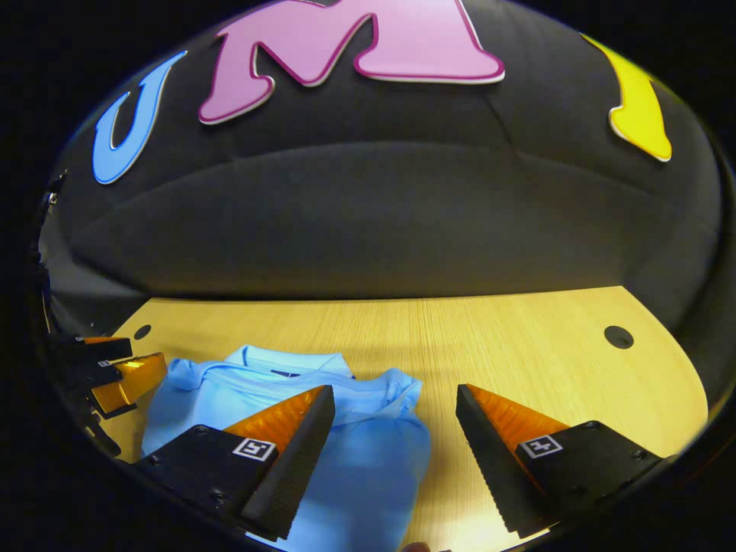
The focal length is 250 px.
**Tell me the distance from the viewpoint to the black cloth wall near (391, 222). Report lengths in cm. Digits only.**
28.1

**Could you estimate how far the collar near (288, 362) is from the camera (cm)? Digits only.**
27.1

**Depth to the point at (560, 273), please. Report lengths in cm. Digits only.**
29.4

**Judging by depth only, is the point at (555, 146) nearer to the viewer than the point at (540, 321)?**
yes

